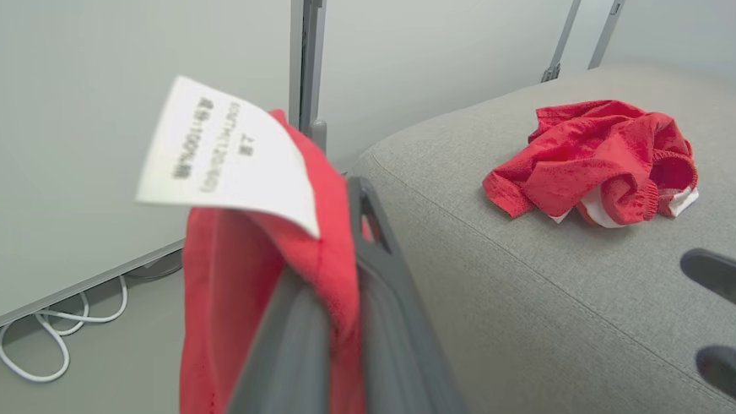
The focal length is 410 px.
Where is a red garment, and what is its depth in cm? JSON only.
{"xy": [603, 162], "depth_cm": 38.0}
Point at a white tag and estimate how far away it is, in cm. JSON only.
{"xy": [224, 162], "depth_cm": 6.6}
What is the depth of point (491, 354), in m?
0.429
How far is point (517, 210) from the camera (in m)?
0.439
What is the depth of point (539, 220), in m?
0.436
